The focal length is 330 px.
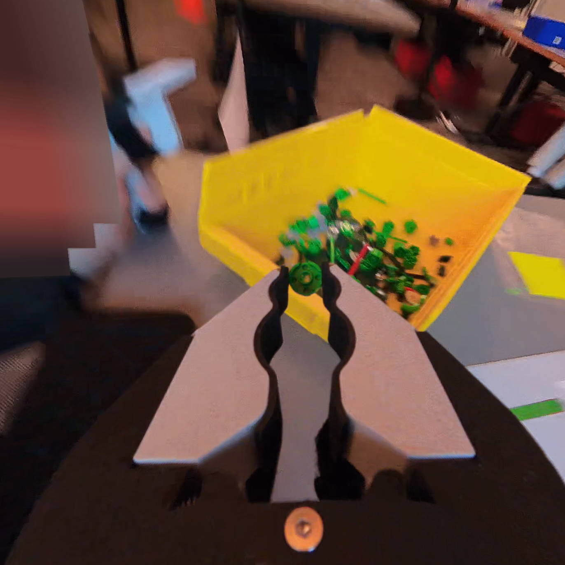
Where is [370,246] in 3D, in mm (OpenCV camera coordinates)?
(106, -41, 385)

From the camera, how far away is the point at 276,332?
107 mm

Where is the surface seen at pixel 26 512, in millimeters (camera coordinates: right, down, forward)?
(-129, 119, 176)

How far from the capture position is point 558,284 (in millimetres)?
396

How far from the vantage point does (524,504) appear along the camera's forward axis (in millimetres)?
51

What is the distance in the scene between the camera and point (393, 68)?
395.5 centimetres

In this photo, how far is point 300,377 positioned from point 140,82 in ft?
0.924

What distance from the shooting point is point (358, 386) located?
7.6 cm

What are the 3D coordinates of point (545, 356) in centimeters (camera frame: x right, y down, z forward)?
(27.1, 7.6, 31.4)

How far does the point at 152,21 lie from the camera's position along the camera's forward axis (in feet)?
11.606

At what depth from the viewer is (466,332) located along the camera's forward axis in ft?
1.061

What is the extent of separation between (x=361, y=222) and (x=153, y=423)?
1.298ft

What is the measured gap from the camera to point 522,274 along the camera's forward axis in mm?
402

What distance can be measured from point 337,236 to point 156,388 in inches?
12.93

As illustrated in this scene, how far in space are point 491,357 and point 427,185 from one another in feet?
0.770

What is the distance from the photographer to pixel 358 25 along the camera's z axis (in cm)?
124.9
